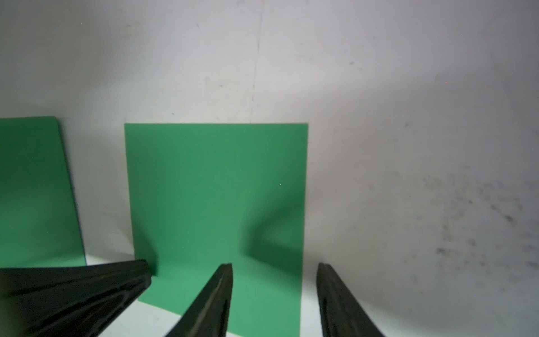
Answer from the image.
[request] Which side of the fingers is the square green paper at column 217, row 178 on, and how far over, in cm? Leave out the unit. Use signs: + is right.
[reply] -3.1
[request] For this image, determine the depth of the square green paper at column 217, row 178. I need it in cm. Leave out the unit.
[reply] 10.8
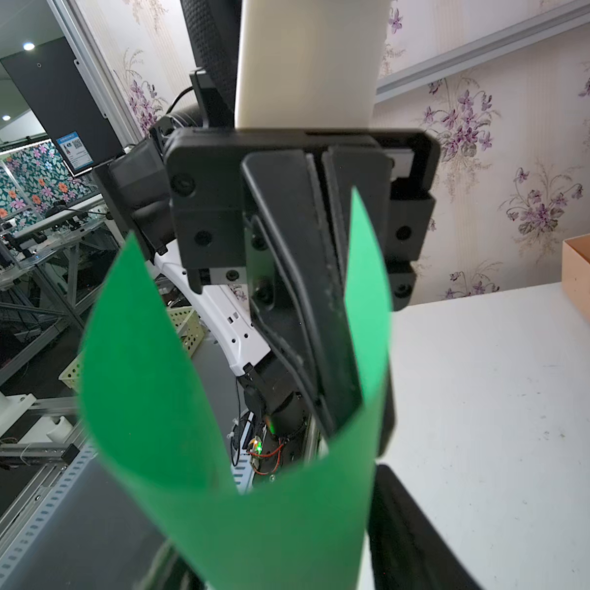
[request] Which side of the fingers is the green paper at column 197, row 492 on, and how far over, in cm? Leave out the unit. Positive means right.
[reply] -1.1
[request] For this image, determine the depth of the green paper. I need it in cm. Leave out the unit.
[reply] 4.2
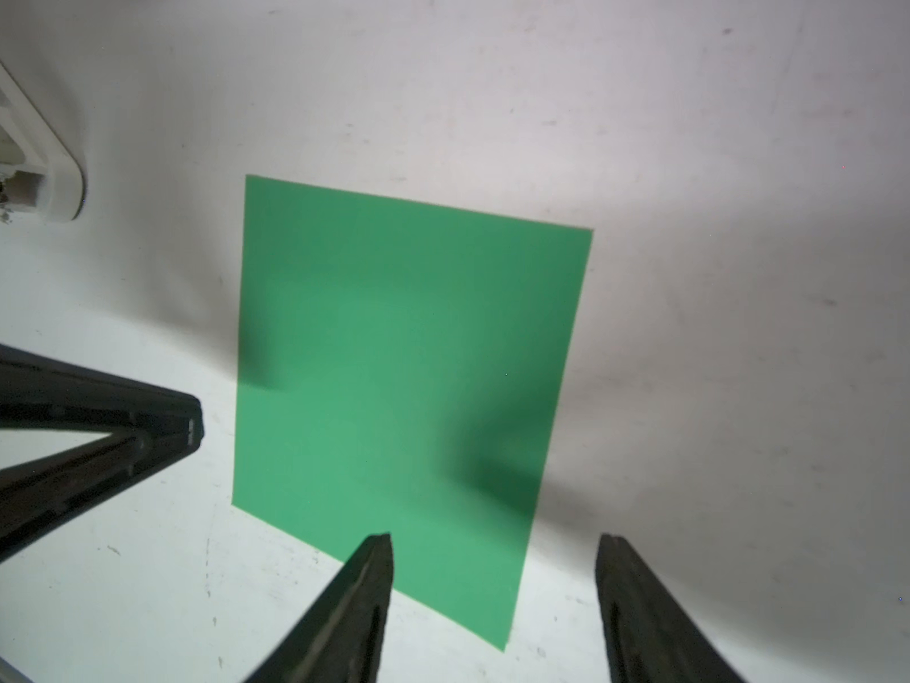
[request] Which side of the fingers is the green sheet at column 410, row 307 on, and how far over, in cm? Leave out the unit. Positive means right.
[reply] -2.4
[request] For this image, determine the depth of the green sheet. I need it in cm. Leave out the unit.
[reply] 11.5
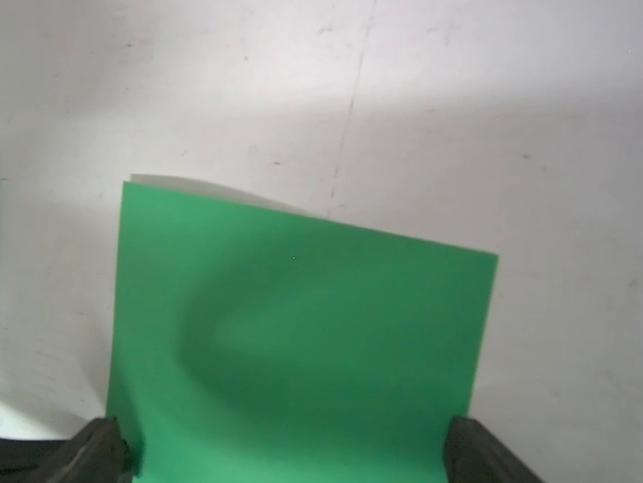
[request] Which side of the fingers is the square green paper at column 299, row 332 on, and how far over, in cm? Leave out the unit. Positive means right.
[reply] +0.6
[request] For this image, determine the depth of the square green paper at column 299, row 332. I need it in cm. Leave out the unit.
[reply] 11.2
